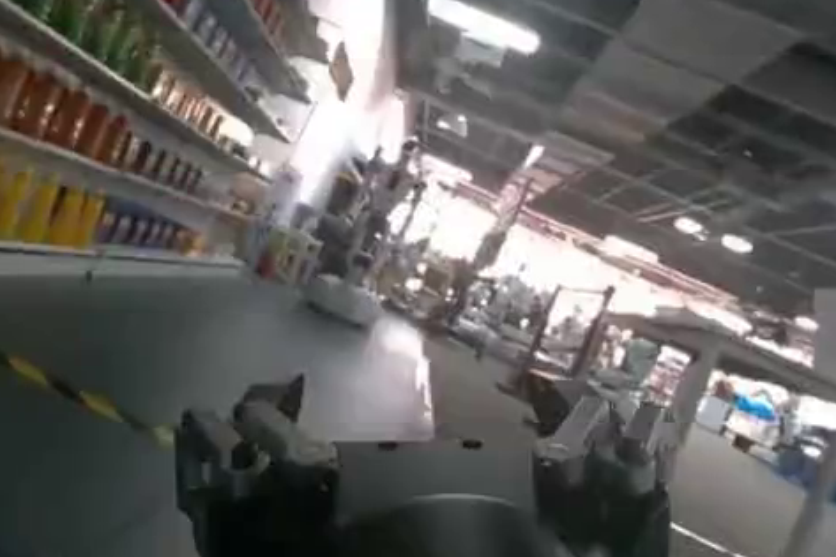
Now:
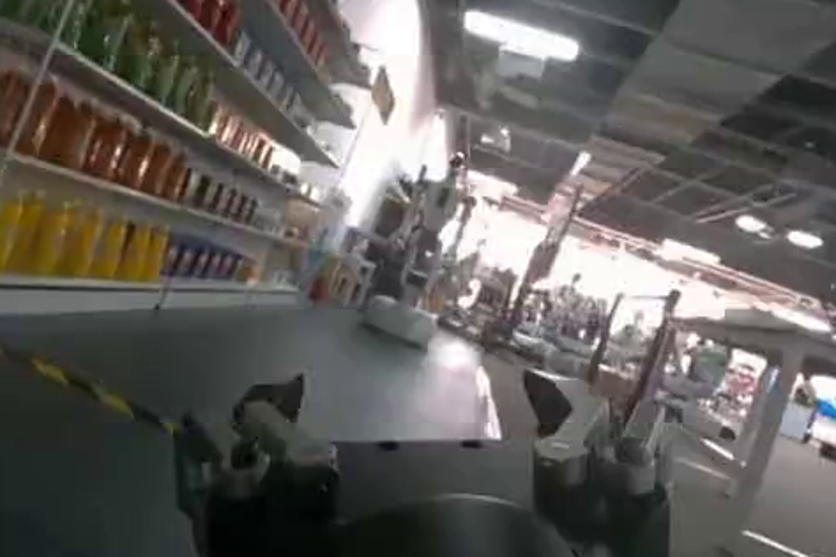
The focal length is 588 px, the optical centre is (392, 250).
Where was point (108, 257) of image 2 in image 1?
[35, 219]
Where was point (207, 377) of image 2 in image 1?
[134, 349]
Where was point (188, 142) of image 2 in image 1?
[129, 104]
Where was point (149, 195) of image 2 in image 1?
[84, 157]
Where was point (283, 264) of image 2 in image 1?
[228, 237]
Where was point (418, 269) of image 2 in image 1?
[365, 250]
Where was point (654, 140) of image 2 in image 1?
[605, 138]
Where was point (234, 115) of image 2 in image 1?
[180, 80]
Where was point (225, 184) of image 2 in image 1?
[168, 152]
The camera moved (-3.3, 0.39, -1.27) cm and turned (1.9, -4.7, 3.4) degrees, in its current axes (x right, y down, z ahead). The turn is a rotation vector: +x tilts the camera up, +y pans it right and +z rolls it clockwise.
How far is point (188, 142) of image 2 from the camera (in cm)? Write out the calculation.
Match in image 1: (129, 104)
Lens distortion: small
Without the rotation = (129, 104) rotated by (-1.9, 4.7, -3.4) degrees = (179, 143)
Disparity in x = 179 - 188 = -9 px, too small to triangulate
Depth ~ 237.6 cm
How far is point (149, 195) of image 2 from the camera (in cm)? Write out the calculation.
Match in image 1: (84, 157)
Lens distortion: small
Without the rotation = (84, 157) rotated by (-1.9, 4.7, -3.4) degrees = (140, 196)
Disparity in x = 140 - 149 = -9 px, too small to triangulate
Depth ~ 203.0 cm
